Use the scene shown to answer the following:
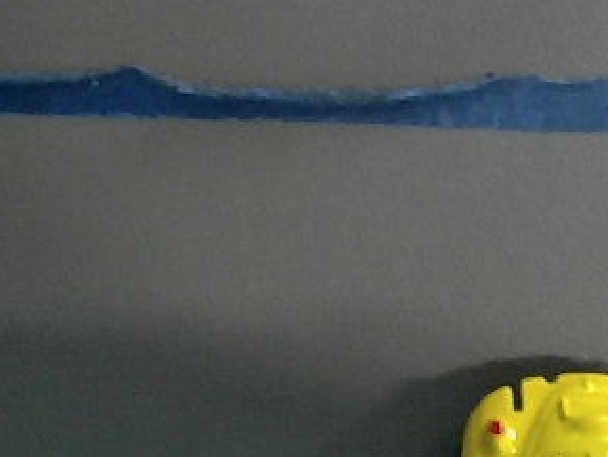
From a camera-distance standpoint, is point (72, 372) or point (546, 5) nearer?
point (546, 5)

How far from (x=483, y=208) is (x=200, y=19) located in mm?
60

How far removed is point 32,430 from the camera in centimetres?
19.0

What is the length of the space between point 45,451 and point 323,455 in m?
0.053

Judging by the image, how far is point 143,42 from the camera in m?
0.173

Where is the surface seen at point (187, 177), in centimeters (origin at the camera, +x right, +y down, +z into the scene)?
(-2.1, -0.9, 17.7)

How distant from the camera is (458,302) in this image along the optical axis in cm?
17.6

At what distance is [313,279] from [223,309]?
0.69 inches

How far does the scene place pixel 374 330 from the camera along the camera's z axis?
0.586ft

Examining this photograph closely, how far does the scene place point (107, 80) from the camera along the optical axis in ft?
0.573

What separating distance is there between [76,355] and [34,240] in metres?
0.023

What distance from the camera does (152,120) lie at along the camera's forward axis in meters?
0.175

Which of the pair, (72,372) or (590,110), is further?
(72,372)

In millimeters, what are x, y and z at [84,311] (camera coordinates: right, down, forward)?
(-40, 15, 184)

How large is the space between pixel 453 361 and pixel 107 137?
7.5 cm

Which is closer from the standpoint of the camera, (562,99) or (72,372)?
(562,99)

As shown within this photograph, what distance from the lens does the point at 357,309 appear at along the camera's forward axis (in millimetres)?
178

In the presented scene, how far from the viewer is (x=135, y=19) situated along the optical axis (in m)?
0.172

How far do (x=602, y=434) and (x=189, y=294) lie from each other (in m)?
0.077

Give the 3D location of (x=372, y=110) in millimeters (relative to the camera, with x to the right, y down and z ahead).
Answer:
(12, -21, 170)

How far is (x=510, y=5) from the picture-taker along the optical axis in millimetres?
164
